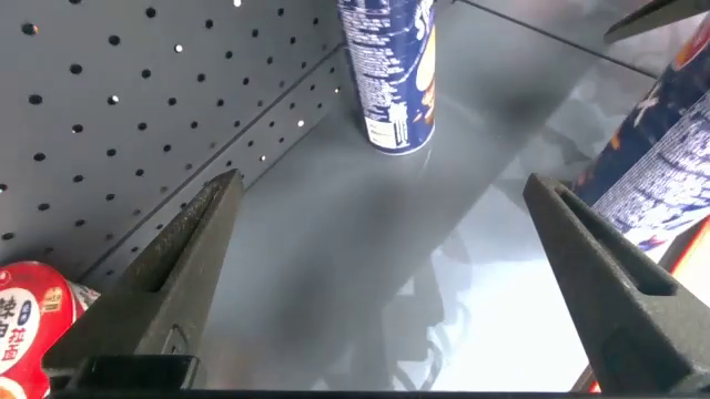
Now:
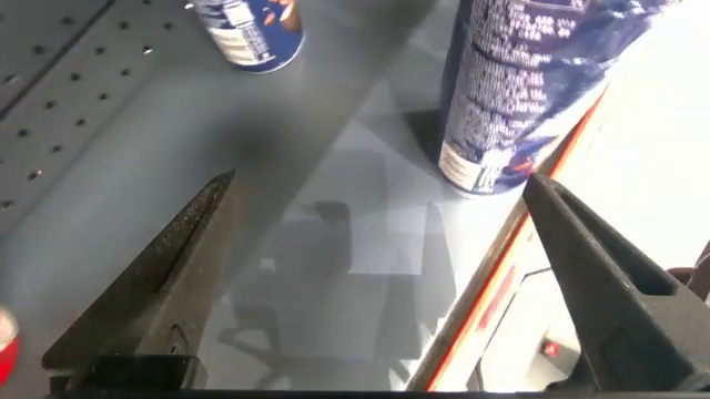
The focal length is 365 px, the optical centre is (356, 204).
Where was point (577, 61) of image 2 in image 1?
out of view
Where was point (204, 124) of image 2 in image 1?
[341, 191]
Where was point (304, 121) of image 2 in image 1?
[430, 201]
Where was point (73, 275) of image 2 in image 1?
[221, 304]
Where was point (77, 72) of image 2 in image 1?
[252, 140]
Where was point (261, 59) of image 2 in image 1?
[399, 145]
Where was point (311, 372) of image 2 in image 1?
out of view
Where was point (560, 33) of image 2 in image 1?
out of view
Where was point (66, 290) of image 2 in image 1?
[213, 316]
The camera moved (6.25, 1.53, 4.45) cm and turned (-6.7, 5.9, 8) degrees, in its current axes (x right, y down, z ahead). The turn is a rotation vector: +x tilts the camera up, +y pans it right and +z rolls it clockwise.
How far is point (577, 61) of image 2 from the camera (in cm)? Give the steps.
Match in image 1: out of view, so can't triangulate
Depth ≈ 11.9 cm
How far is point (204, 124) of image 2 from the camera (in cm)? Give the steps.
Match in image 1: (341, 191)
Lens distortion: small
Corrected for the turn = (341, 191) rotated by (6.7, -5.9, -8) degrees = (298, 153)
Parallax in x = 298 - 204 = 94 px
Pixels from centre = 298 - 356 = -58 px
Depth = (focal length * move right - pixels from centre * move ahead) / parallax = (365 * 6.25 - (-58) * 4.45) / 94 = (2281.25 - (-258.1)) / 94 = 2539.35 / 94 = 27.0 cm
